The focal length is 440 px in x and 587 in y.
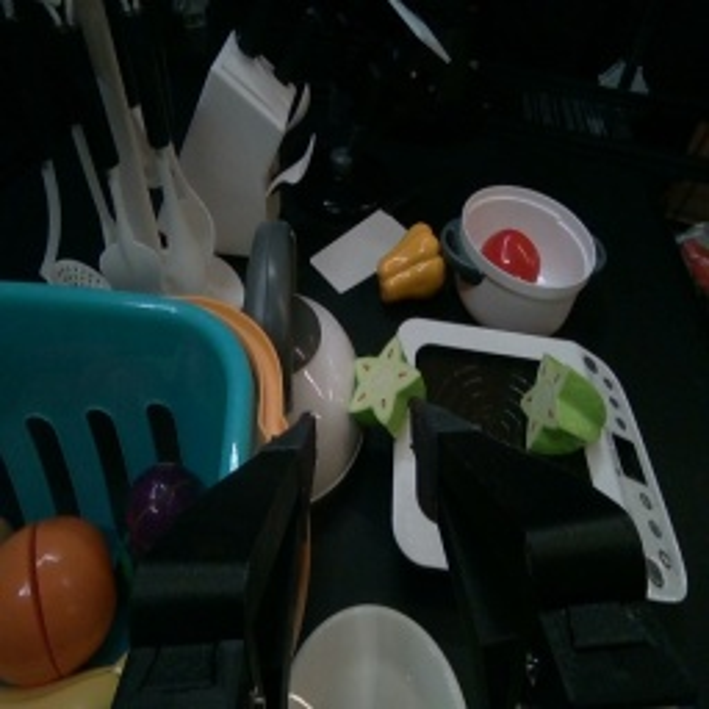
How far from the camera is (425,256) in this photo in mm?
406

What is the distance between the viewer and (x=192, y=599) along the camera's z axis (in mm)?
59

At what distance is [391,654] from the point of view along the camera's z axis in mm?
235

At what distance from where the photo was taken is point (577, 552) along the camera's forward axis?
5.7 cm

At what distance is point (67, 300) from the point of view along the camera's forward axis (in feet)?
0.65

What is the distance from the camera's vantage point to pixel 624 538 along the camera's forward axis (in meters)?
0.06

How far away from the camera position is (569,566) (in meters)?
0.06

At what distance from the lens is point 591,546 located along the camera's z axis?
5.7 cm

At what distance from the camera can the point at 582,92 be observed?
0.69m
